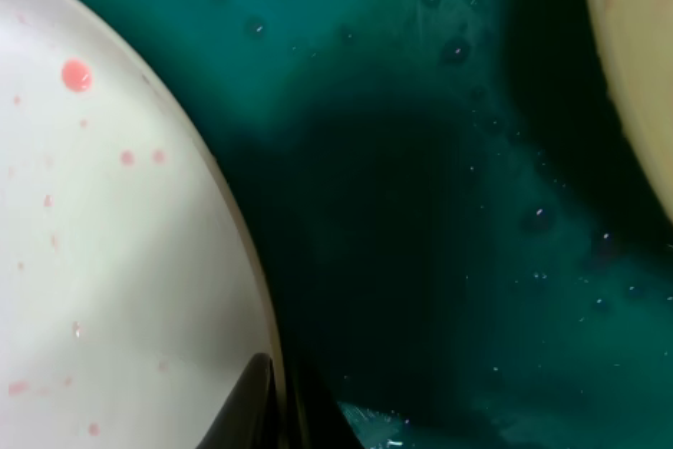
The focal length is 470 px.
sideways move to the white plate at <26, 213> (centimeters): left: 6.0
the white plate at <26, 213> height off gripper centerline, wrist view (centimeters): up: 2.5
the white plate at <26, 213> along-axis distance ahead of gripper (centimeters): 2.7
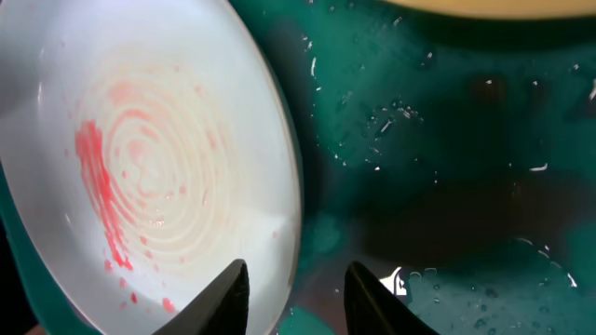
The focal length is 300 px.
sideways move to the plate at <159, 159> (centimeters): left: 6.3
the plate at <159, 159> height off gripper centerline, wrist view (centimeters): up: 1.6
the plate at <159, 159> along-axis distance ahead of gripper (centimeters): 5.6
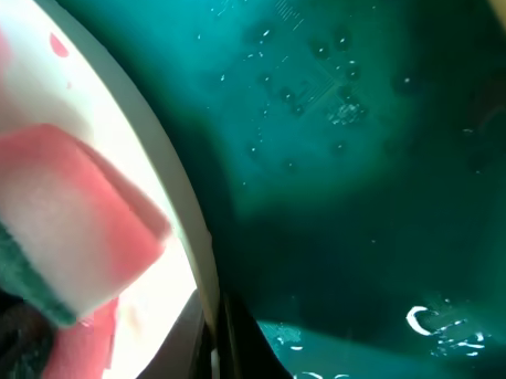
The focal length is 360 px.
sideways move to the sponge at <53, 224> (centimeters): left: 4.0
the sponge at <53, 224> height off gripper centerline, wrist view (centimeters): up: 2.4
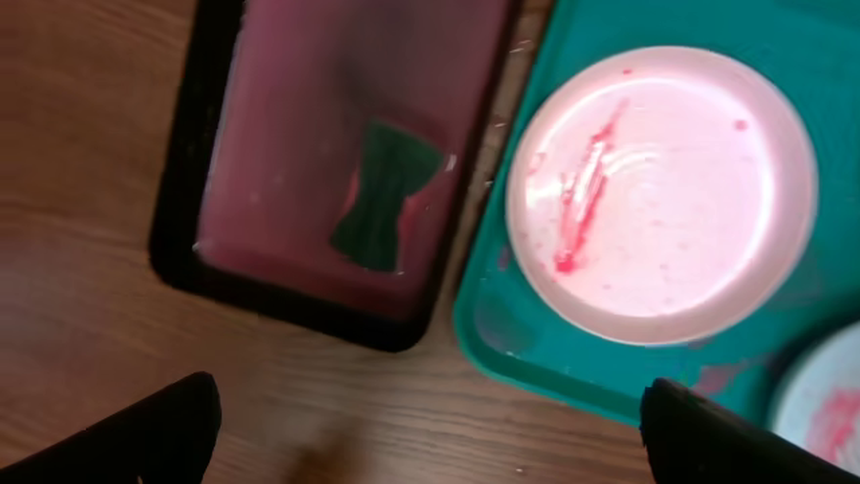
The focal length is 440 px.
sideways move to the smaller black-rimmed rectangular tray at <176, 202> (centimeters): left: 16.7
